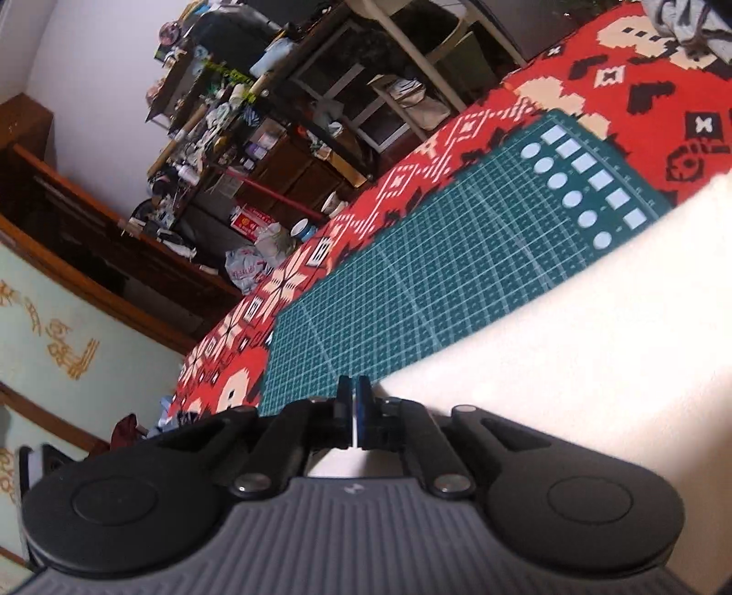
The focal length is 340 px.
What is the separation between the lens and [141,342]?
157.3 centimetres

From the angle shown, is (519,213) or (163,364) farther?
(163,364)

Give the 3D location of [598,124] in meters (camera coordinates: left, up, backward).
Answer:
(-0.139, 0.100, -0.135)

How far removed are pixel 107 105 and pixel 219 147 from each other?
1109mm

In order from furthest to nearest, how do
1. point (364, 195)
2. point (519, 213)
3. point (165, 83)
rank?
1. point (165, 83)
2. point (364, 195)
3. point (519, 213)

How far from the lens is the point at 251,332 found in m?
0.367

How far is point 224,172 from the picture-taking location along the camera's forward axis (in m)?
1.638

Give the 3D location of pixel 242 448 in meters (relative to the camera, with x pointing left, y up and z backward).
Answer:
(0.027, -0.036, -0.074)

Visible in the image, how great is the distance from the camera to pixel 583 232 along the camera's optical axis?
122mm

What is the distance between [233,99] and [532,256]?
179.6 centimetres

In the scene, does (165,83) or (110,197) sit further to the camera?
(110,197)

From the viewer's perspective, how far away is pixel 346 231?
31.3 centimetres

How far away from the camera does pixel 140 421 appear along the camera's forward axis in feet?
4.527

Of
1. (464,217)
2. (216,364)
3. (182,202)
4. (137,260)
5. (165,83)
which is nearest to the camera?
(464,217)

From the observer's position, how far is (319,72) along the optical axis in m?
1.458

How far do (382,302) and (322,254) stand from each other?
0.133 metres

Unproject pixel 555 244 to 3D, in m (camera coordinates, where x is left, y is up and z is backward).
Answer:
(-0.091, 0.026, -0.132)

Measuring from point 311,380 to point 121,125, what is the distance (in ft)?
8.080

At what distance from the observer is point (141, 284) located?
8.556ft

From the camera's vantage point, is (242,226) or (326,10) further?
(242,226)

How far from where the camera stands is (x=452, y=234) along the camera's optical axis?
0.632 ft

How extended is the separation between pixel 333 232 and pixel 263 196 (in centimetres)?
159.0

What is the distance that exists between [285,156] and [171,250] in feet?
3.041
